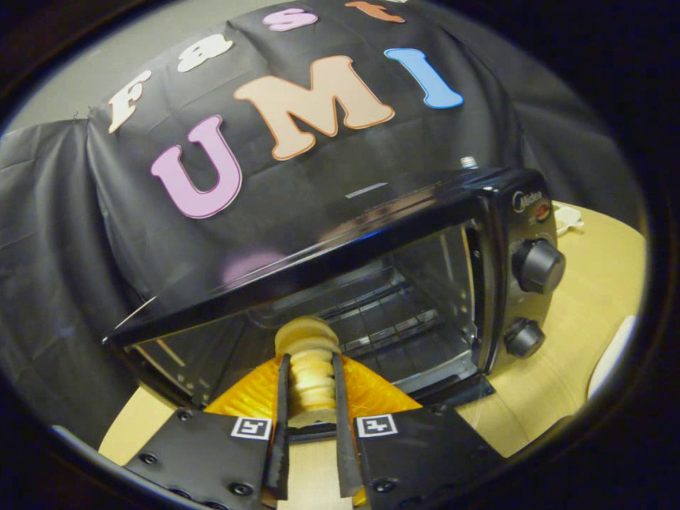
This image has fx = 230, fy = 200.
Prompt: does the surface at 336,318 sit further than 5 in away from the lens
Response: yes

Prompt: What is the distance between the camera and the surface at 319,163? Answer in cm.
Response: 55.0

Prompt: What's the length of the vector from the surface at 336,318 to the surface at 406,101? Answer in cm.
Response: 65.2

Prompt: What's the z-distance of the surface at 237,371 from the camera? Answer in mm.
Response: 212

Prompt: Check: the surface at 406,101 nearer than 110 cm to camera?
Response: yes

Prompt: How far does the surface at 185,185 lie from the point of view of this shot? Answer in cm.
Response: 55.4

